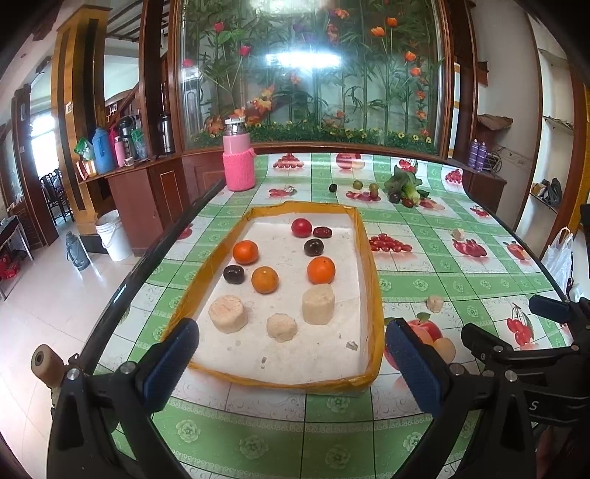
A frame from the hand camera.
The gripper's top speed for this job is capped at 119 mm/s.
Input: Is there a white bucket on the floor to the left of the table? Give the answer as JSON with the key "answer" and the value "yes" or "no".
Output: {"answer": "yes"}
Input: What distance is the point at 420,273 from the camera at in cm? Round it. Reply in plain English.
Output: Somewhere near 29 centimeters.
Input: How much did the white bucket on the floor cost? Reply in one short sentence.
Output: The photo can't show what the bucket cost.
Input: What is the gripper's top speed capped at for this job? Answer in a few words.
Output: 119 mm/s
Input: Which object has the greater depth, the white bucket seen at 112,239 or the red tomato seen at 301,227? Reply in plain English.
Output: The white bucket, by depth.
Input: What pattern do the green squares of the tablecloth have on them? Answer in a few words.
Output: Pale flowers
